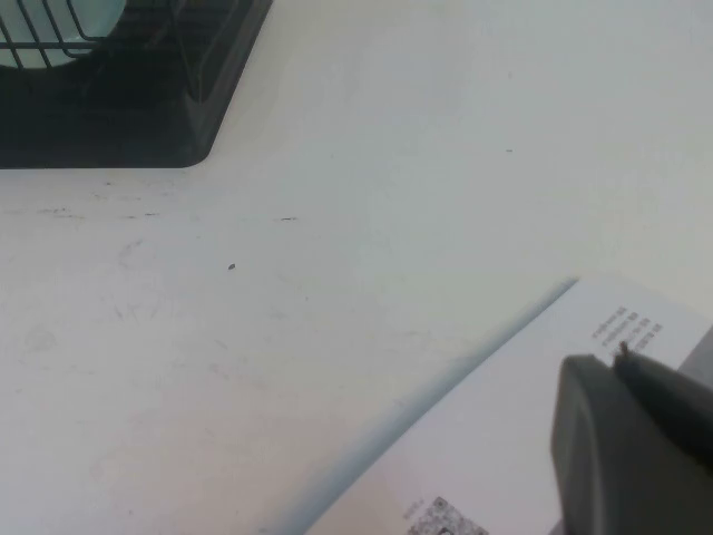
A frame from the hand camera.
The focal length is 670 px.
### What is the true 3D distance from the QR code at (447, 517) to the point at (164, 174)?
10.8 inches

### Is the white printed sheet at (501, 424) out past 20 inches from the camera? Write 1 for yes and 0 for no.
0

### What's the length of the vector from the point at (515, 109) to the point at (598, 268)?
6.4 inches

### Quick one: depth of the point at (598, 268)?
12.7 inches

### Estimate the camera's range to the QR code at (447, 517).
8.9 inches

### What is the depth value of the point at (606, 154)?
15.6 inches

